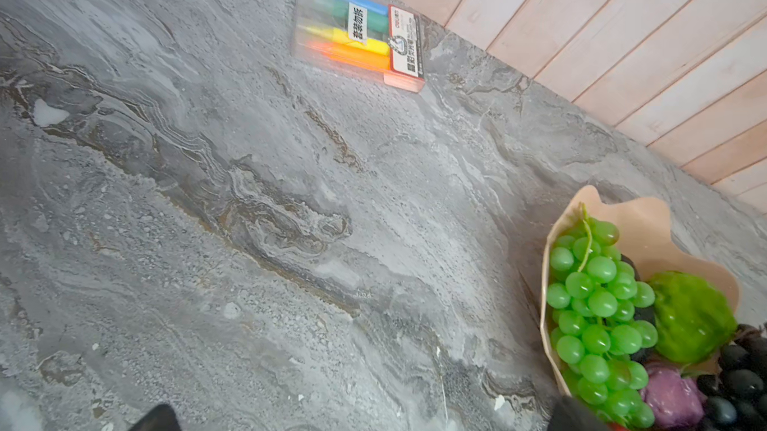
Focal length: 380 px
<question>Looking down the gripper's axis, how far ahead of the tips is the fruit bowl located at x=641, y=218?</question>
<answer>9.7 inches</answer>
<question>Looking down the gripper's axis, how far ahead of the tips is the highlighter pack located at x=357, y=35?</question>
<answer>13.4 inches</answer>
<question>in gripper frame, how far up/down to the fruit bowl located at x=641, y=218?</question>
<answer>down by 3.2 inches</answer>
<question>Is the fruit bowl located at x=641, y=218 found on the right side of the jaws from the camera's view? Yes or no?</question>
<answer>yes</answer>
